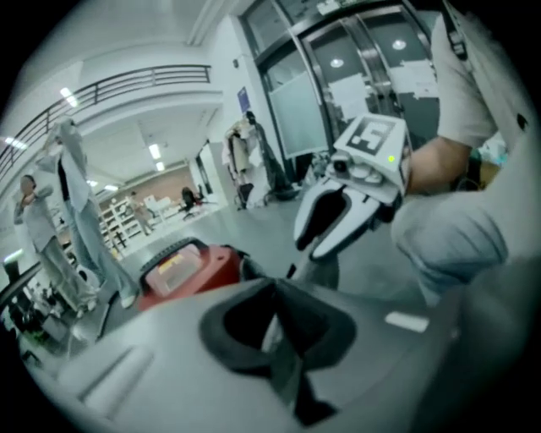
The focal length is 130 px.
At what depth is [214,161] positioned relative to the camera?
2.586m

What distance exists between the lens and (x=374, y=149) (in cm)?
11.2

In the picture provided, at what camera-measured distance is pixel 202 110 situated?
2.245 meters

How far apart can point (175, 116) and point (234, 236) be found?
3.166 m

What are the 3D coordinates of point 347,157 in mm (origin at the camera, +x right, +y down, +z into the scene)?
(92, -73, 137)

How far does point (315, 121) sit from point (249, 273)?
2.134 m

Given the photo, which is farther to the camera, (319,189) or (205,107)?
(205,107)

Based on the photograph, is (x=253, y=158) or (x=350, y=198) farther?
(x=253, y=158)

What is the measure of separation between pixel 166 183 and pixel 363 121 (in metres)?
6.583

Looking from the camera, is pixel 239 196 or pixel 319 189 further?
pixel 239 196

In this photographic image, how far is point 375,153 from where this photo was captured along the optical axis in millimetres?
111

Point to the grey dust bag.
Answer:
[282,338]

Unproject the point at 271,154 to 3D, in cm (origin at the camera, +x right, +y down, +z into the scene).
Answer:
(-1.3, -94.2, 180.7)

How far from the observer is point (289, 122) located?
183.7cm

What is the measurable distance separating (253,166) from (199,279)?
226.6cm

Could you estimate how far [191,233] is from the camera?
1577 mm

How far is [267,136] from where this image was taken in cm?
193.9

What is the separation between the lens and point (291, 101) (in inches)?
63.25
